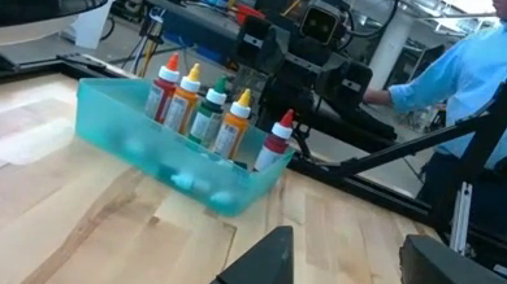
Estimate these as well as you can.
- Before grasping the orange bottle seen at (234,126), should you move the gripper right?
Options: No | Yes
- No
- After going 60 cm forward, am I still short of the orange bottle seen at (234,126)?
Options: Yes | No
- No
